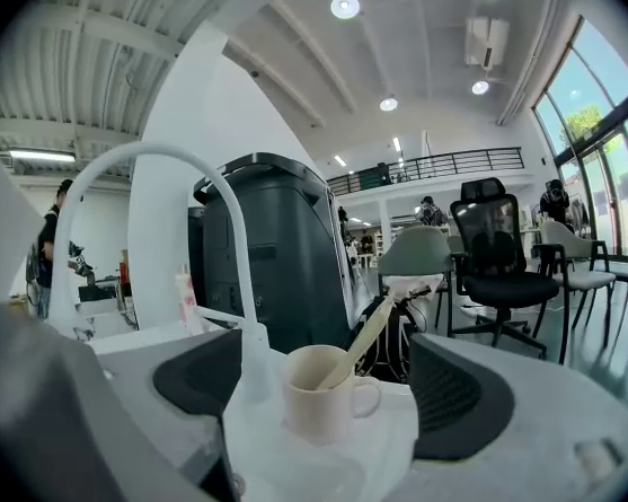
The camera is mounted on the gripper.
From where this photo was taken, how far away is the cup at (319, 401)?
Roughly 5.0 inches.
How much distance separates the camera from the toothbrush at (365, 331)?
Roughly 5.5 inches.
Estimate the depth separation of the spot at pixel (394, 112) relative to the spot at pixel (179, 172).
Roughly 144.6 inches.
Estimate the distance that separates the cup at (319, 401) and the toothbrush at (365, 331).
Roughly 3.2 inches.
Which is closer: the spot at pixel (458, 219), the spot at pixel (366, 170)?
The spot at pixel (458, 219).
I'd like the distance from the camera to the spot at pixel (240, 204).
Roughly 22.2 inches.
